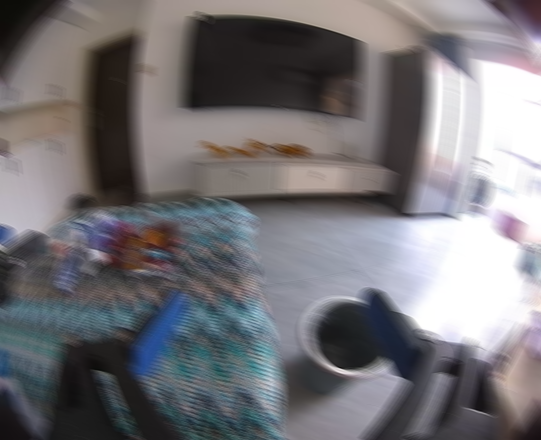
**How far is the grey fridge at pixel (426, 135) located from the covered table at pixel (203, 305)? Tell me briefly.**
I'd say 78.3 in.

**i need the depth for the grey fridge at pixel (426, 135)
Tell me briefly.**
Maybe 51.7 in.

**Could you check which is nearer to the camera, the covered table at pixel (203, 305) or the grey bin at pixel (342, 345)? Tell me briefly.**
The covered table is nearer the lens.

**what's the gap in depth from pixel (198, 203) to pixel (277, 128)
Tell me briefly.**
About 43.5 in.

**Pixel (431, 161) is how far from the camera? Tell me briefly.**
I'd estimate 57.1 in.

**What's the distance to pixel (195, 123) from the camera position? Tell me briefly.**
Depth: 57.8 in.

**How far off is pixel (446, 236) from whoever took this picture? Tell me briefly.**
It's 57.2 in away.

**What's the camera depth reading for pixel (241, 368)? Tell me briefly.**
Looks like 7.6 in.

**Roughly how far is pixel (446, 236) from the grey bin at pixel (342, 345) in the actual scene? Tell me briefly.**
I get 66.1 in.

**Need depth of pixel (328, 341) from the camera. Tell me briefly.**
Approximately 22.7 in.

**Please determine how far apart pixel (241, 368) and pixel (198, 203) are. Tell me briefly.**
Somewhere around 17.9 in.

